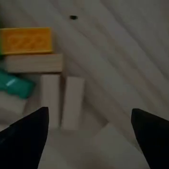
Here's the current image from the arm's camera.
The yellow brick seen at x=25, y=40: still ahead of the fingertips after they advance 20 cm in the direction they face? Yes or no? No.
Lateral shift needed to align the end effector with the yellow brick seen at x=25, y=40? 7.4 cm left.
